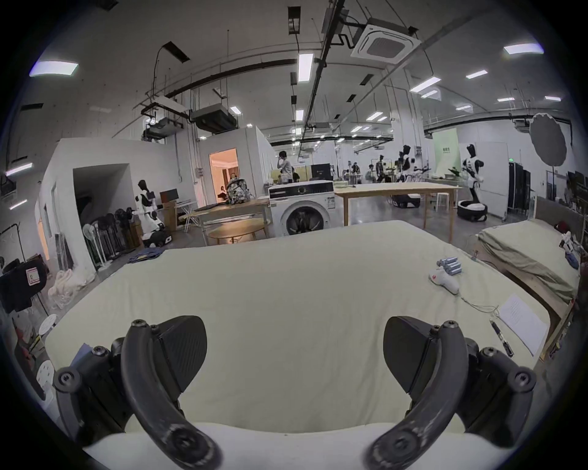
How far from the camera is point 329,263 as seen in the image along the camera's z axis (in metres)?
0.696

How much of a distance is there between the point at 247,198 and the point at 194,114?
188.92 inches

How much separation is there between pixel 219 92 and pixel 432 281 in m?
8.866

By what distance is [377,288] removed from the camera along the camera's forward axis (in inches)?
19.49

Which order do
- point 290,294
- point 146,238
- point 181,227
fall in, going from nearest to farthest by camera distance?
point 290,294
point 146,238
point 181,227

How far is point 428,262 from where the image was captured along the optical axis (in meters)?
0.554

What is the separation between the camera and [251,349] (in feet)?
1.147

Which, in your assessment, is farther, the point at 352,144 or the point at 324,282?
the point at 352,144

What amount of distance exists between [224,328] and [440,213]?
14.493 ft

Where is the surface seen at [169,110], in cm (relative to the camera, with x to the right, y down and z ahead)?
(-339.9, -341.0, 309.3)

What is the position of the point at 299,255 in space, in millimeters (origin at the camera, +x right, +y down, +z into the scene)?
(23, 96, 813)

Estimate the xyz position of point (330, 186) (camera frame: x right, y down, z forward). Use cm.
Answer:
(32.2, -43.3, 148.8)

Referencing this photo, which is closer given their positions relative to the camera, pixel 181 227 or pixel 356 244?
pixel 356 244

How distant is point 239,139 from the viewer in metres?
5.635

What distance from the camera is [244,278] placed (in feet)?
2.187

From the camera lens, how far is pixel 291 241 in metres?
1.002

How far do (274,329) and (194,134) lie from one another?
7276mm

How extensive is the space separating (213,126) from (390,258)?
6321 millimetres

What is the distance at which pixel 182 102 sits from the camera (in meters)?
4.075

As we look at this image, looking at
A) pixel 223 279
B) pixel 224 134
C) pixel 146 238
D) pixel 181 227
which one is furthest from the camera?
pixel 224 134

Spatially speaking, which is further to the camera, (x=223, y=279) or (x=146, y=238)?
(x=146, y=238)

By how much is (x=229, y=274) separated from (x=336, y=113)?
9528 mm

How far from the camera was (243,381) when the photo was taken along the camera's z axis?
0.875 feet
